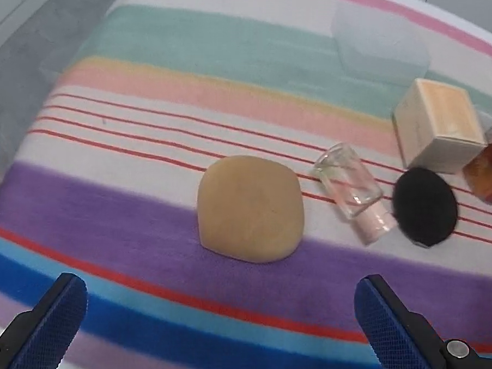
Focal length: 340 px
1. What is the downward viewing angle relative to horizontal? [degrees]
64 deg
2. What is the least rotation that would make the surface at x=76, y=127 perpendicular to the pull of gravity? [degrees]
0 deg
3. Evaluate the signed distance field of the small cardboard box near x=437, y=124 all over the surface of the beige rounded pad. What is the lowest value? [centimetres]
8.4 cm
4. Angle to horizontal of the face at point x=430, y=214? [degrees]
6 deg
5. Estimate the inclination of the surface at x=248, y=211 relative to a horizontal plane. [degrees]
4 deg
